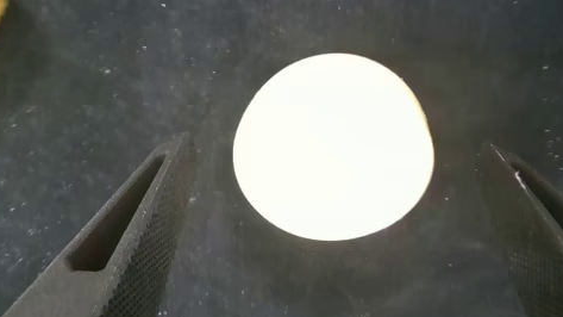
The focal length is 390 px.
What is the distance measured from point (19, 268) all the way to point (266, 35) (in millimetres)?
146

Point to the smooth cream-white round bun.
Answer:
(332, 147)

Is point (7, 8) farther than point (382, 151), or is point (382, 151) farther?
point (7, 8)

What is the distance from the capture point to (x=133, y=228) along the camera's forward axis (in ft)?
0.286

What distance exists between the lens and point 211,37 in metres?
0.132

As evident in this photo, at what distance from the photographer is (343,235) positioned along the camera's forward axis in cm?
12.5

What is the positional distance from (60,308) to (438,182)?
0.402 ft

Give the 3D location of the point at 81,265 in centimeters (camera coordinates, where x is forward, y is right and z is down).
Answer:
(8.0, -4.0, 2.2)

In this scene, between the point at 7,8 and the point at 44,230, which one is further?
the point at 44,230

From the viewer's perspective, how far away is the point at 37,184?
0.516 feet

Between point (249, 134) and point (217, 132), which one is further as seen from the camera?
point (217, 132)

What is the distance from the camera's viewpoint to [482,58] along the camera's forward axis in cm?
12.6

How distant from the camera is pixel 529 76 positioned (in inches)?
4.98

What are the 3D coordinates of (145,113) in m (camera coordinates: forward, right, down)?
(0.143, -0.049, -0.016)

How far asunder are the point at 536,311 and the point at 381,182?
1.98 inches

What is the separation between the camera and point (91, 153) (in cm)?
15.0

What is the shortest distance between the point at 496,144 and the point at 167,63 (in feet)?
0.394

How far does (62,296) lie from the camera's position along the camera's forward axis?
0.235 ft
